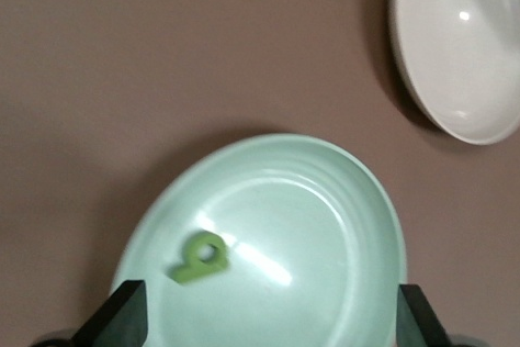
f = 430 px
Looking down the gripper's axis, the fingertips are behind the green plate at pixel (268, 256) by 109 millimetres.
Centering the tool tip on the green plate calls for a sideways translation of 10 millimetres to the left.
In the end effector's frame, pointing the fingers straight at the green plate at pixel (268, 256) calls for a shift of 10 millimetres to the left and 21 millimetres down.
